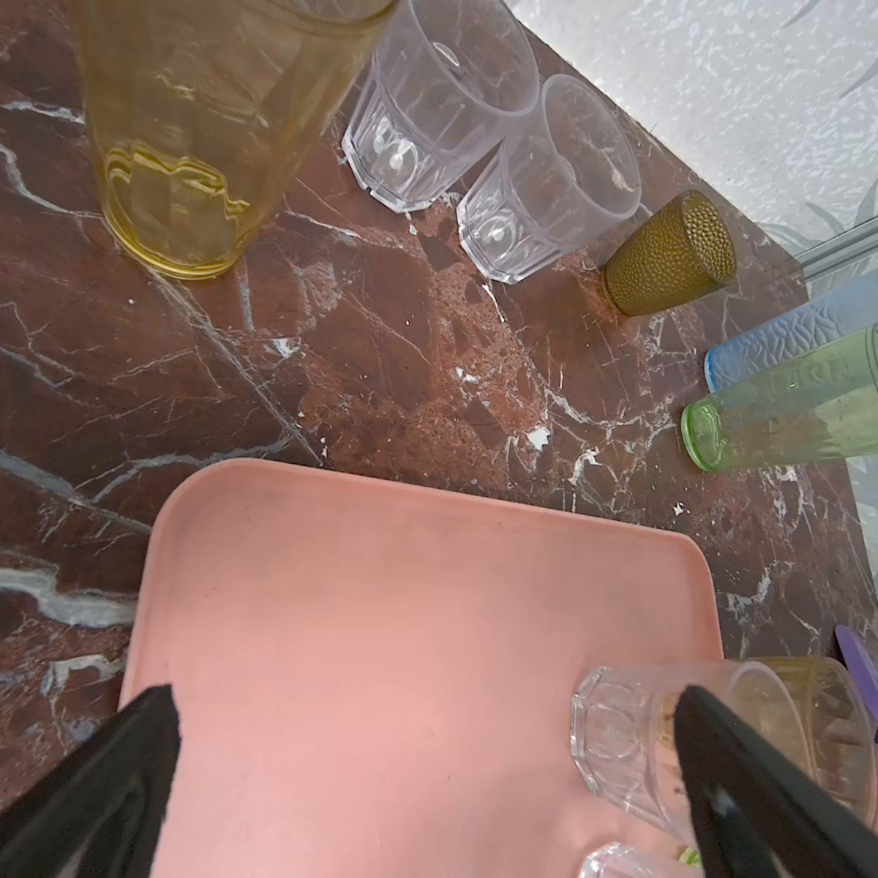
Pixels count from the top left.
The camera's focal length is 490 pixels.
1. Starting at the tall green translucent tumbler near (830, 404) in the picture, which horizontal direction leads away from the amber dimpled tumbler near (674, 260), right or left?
Right.
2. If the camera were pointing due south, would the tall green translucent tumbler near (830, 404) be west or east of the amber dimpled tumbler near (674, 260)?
West.
